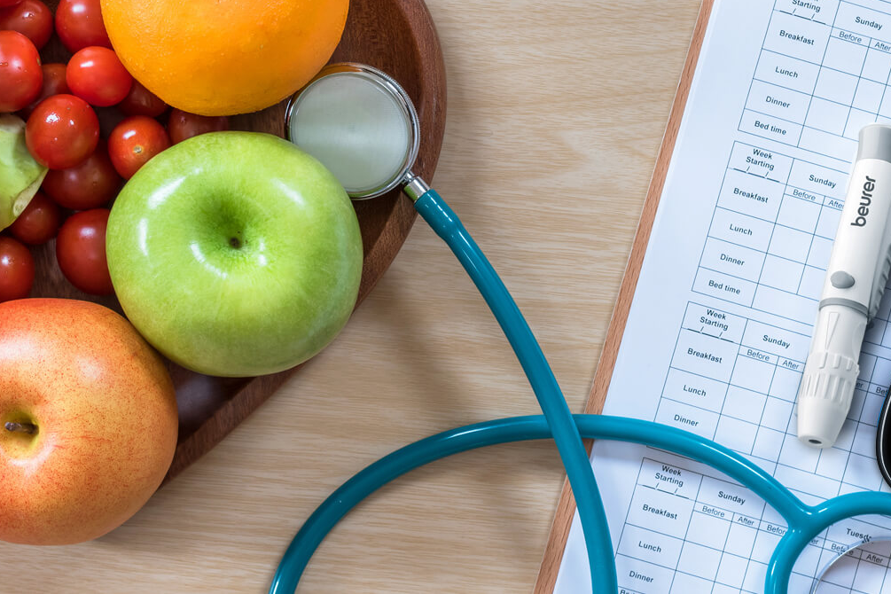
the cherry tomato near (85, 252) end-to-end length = 2.8 cm
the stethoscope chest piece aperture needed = 4.9 cm
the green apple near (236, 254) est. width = 7.9 cm
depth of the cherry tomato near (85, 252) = 34.7 cm
